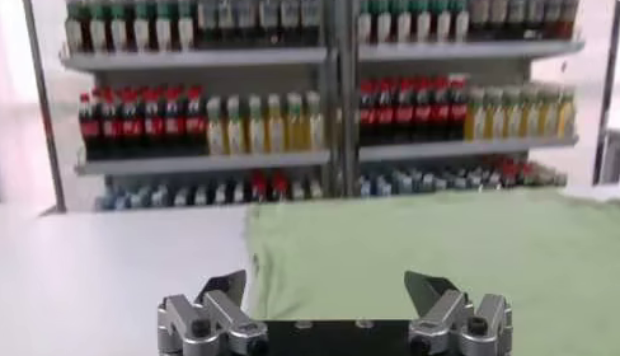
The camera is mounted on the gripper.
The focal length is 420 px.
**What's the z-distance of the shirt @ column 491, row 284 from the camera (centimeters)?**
41 cm

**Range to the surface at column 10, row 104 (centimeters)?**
196 cm

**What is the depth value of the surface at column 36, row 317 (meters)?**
0.37 m

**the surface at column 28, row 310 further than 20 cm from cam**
Yes

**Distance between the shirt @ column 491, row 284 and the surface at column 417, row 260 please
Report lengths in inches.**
3 in

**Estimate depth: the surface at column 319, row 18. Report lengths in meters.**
1.18 m

